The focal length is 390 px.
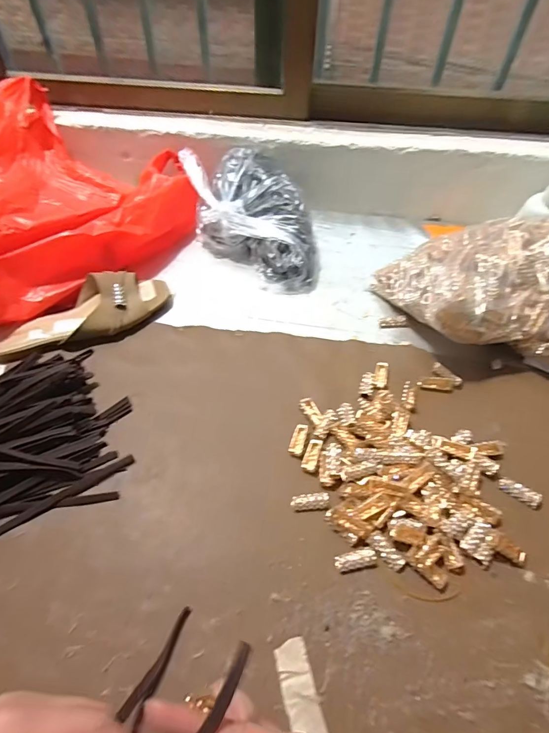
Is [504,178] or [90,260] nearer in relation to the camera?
[90,260]

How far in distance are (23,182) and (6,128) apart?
3.27 inches

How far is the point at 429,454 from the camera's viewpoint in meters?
0.40

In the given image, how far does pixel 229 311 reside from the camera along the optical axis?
1.873 ft

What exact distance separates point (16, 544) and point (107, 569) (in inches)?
3.56

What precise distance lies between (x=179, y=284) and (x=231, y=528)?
1.207 feet

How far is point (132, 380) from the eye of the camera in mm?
479

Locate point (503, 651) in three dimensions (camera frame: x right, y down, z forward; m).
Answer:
(0.183, 0.228, 0.318)

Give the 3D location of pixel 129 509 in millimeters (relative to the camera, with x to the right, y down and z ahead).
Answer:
(-145, 143, 381)

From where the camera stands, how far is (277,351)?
1.706 feet

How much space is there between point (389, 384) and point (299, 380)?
0.354 feet

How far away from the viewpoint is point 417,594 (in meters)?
0.34

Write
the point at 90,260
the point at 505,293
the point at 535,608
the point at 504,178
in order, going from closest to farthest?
the point at 535,608
the point at 505,293
the point at 90,260
the point at 504,178

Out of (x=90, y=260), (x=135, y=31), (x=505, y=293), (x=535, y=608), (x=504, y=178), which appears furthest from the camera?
(x=135, y=31)

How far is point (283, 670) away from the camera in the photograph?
0.30 meters

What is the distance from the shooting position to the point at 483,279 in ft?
1.54

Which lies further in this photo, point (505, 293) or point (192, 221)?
point (192, 221)

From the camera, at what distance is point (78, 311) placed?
53.8 centimetres

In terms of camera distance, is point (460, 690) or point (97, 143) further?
point (97, 143)

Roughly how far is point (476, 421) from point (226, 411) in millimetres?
285

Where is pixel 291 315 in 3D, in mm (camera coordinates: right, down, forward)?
(23, -73, 569)

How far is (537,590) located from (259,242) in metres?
0.53

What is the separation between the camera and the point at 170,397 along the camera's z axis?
0.47 meters
